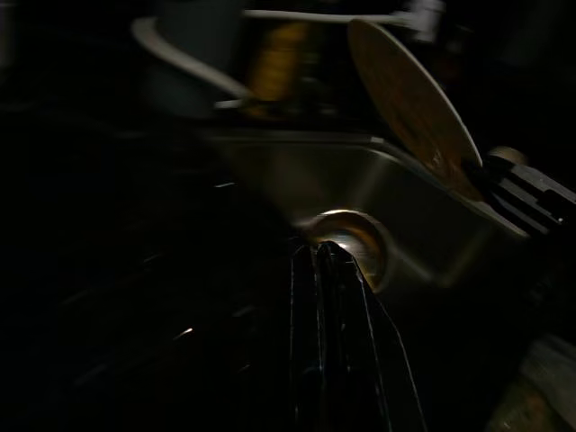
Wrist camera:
So how much further back is the surface at (450, 162) than the surface at (402, 391), then?
22.8 centimeters
So how much further back is the surface at (212, 128) than the surface at (186, 56), then?
7.8 centimeters
What distance is the surface at (379, 173) from the camera at?
79.1 centimeters
Give the depth of the surface at (314, 205) relative to the camera.
75.6 centimeters
